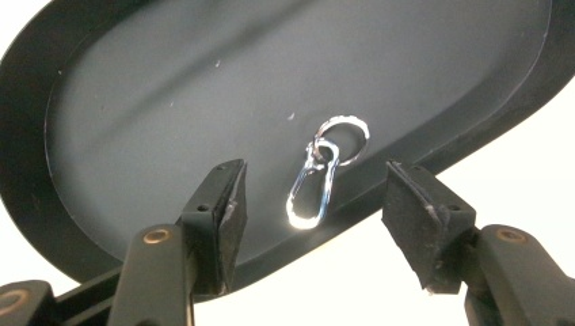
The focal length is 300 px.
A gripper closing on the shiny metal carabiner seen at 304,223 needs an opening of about 1.9 centimetres.
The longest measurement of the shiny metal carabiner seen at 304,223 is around 4.9 centimetres.
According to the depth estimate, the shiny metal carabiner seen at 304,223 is 16.2 centimetres from the camera.
